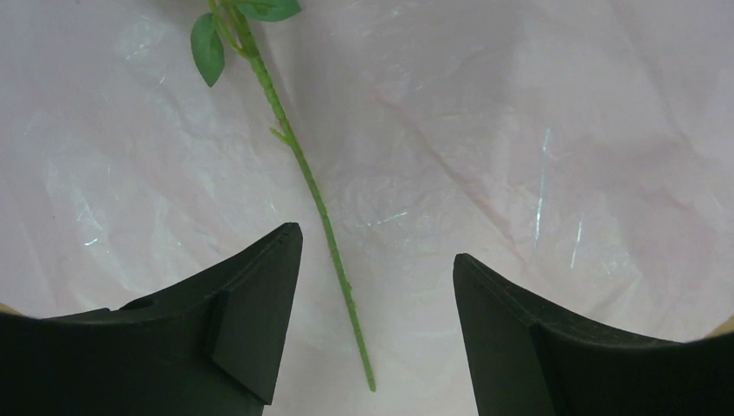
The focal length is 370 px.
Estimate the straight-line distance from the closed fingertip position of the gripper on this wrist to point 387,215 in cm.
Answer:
10.8

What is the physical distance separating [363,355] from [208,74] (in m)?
0.231

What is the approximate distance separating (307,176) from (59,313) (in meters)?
0.199

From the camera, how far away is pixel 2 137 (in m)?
0.208

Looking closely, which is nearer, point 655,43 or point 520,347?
point 520,347

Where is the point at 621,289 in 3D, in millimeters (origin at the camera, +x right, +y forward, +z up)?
(194, 289, -61)

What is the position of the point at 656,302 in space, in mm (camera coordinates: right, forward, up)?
(226, 294, -72)

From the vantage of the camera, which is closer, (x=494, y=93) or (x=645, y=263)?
(x=494, y=93)

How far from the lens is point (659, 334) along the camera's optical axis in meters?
0.303

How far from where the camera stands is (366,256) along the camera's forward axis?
0.267 meters

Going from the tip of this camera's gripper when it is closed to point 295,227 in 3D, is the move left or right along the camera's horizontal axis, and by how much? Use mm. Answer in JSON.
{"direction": "left", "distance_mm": 30}

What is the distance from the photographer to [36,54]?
0.193 m

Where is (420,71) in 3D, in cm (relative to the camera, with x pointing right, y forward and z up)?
(2.8, 22.1, 8.3)

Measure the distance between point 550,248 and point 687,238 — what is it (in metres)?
0.112

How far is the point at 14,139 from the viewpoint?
0.209m

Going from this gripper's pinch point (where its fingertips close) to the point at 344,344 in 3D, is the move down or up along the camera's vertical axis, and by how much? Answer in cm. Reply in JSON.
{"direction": "down", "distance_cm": 8.7}

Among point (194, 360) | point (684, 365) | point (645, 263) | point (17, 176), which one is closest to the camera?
point (684, 365)

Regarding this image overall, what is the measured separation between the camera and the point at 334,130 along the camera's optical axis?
0.229m

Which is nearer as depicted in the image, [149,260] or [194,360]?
[194,360]

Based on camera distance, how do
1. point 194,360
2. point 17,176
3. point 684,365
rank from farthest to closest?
1. point 17,176
2. point 194,360
3. point 684,365

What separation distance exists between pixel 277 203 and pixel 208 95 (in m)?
0.075

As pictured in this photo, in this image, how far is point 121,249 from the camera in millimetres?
242

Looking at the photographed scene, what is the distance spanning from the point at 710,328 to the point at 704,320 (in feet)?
0.036

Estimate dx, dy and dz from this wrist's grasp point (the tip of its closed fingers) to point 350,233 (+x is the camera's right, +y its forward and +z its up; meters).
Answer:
(-0.016, 0.108, 0.004)

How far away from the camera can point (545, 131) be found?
0.246 metres

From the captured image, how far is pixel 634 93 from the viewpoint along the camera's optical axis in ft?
0.798

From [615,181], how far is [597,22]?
0.109m
